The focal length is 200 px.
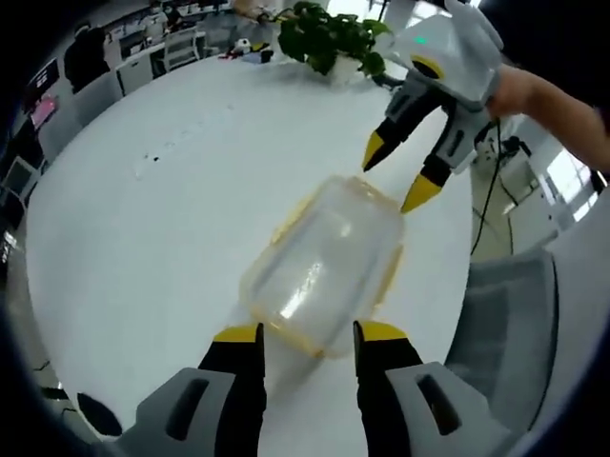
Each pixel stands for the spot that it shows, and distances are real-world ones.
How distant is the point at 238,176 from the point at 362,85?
2.064ft

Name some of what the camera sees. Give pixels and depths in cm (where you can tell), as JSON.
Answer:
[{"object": "clear container", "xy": [329, 265]}, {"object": "yellow latches", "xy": [389, 276], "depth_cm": 25.4}]

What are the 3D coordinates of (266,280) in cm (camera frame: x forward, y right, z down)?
(22.5, -5.0, 5.8)

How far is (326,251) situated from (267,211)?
0.310 ft

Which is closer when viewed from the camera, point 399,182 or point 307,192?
point 307,192

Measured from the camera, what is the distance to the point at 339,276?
0.796 feet

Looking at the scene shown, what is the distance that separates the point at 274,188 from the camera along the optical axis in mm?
288

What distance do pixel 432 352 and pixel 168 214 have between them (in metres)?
0.422

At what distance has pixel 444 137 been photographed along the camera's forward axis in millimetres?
133

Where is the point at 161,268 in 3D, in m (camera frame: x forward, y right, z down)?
(0.202, -0.187, 0.048)

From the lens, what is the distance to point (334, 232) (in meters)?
0.270

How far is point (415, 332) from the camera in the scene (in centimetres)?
22.0

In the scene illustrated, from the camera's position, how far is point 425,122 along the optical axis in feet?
1.808

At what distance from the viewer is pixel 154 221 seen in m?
0.227

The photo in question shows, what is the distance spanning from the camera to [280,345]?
0.192 metres

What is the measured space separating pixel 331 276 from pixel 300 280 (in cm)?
3.8

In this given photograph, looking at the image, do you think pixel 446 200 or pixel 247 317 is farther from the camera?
pixel 446 200

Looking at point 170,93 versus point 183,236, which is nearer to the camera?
point 183,236
